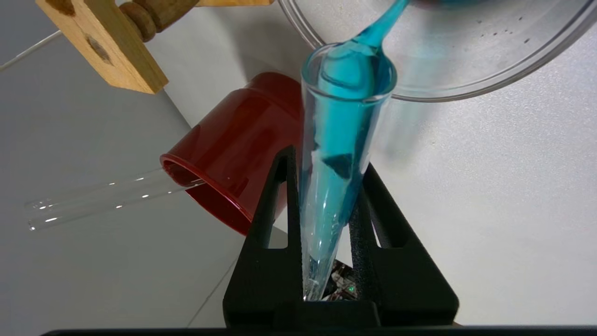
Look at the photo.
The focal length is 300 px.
Query: From where this photo was taken, how far away is the dark red cup near 233,150? (Unit: centimeters) Roughly is fine.
Result: 17
Query: Which sits closer to the camera, the surface at 79,22 or the surface at 124,269, in this frame?
Result: surface at 79,22
Query: Is the distance from the camera to the surface at 235,84 greater than the distance to the surface at 560,183?
Result: yep
Query: How much distance separates the camera from the surface at 224,128? (Unit: centimeters) Roughly is fine.
Result: 17
